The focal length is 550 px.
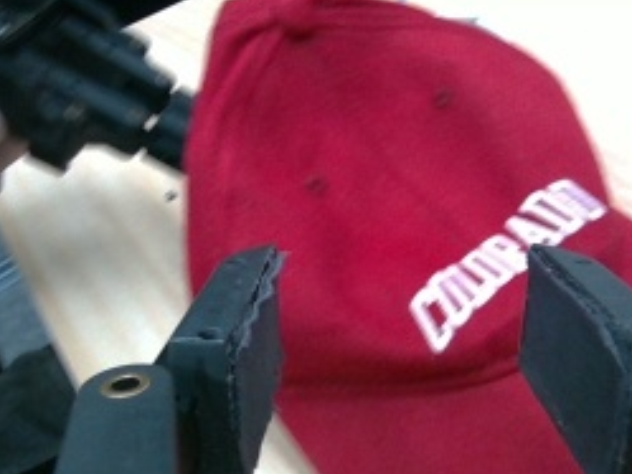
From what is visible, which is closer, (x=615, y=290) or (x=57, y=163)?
(x=615, y=290)

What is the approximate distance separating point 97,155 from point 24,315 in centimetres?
94.6

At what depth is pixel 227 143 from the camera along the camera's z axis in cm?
21.9

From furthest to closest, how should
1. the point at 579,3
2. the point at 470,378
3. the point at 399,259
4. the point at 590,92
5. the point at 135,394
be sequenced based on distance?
the point at 579,3 → the point at 590,92 → the point at 399,259 → the point at 470,378 → the point at 135,394

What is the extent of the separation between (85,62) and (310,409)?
16.9 cm

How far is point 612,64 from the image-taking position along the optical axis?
1.077 ft

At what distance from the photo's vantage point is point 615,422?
0.229 ft

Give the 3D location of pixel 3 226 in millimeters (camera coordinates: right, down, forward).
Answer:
(-185, -6, 342)

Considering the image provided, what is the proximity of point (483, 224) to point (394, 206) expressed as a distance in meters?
0.04

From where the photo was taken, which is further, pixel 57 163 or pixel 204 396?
pixel 57 163

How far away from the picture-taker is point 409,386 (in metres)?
0.20

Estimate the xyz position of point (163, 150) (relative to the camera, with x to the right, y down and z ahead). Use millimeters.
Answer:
(-62, -35, 231)

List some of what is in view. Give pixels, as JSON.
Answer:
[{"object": "cap", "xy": [376, 138]}]

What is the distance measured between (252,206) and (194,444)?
14.7 centimetres

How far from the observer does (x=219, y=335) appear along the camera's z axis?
73 millimetres

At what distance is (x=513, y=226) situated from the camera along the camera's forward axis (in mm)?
210

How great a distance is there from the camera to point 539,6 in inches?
15.70

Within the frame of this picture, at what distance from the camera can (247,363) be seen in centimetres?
7.7
